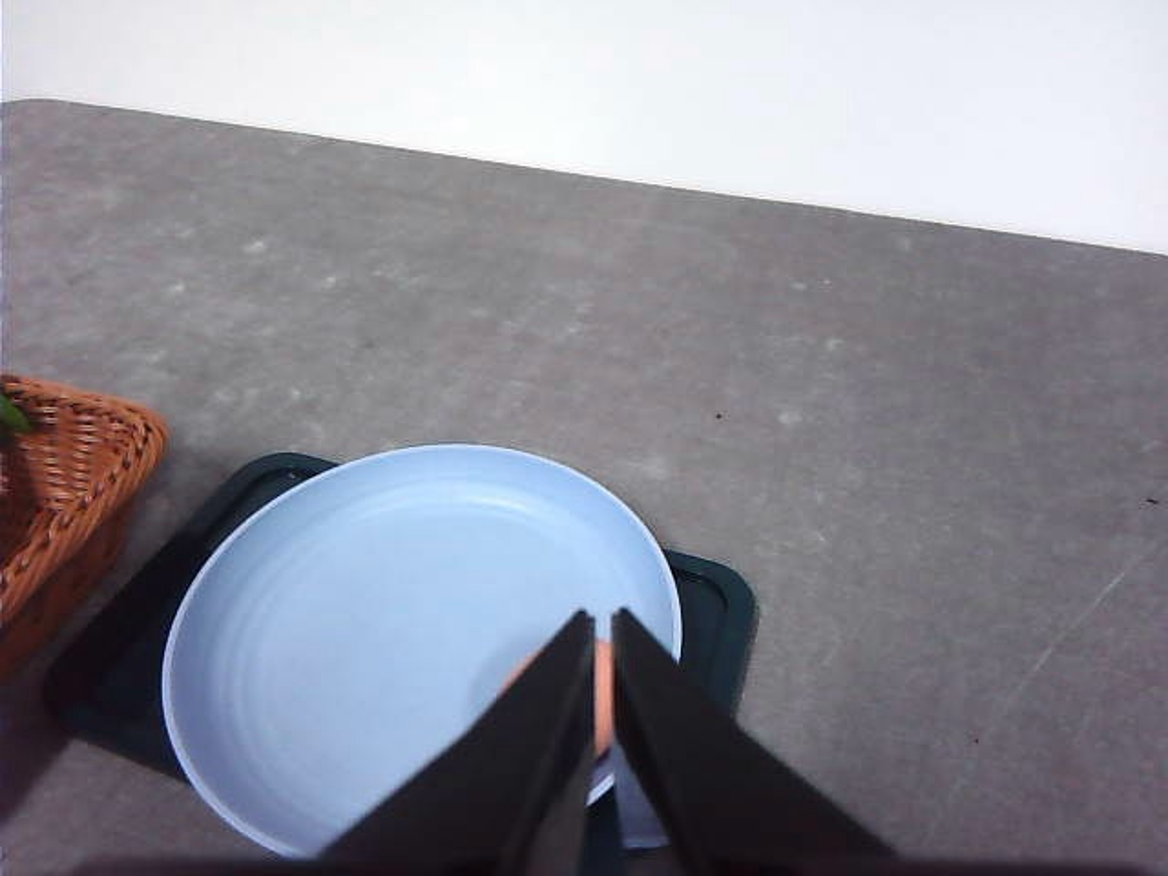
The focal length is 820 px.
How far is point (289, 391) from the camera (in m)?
0.491
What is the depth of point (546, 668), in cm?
10.1
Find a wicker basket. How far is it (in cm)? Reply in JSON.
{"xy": [70, 475], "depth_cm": 39.9}
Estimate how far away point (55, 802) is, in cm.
30.5
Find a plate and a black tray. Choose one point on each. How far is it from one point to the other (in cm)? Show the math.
Plate: at (347, 634), depth ≈ 35.2 cm
Black tray: at (103, 685), depth ≈ 33.7 cm
Gap in the image plane ≈ 9.6 cm
Depth gap = 35.2 - 33.7 = 1.5 cm
Distance = sqrt(gap in the image plane^2 + depth gap^2) = sqrt(9.6^2 + 1.5^2) = 9.7 cm
